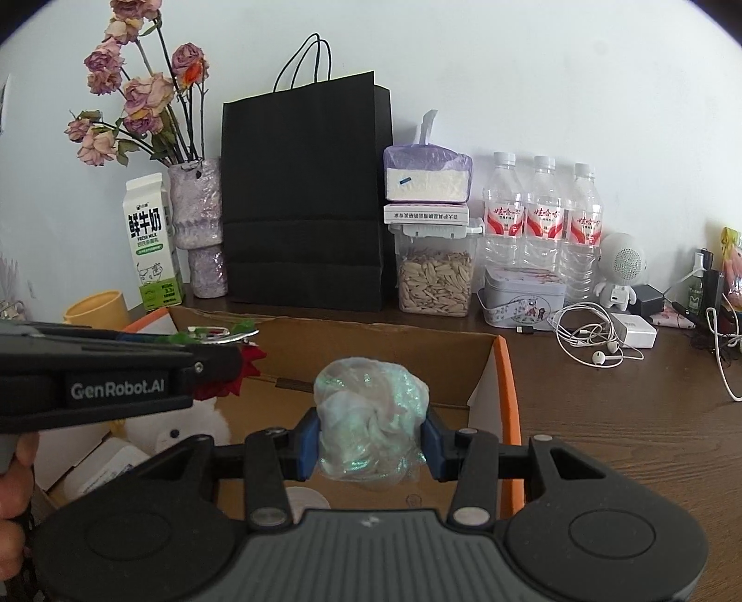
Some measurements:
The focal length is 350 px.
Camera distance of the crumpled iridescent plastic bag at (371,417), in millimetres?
Approximately 122 millimetres
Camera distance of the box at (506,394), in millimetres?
Approximately 178 millimetres
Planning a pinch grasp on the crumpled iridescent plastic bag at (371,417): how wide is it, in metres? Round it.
Approximately 0.04 metres
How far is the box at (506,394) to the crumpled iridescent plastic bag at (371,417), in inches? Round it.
Approximately 4 inches
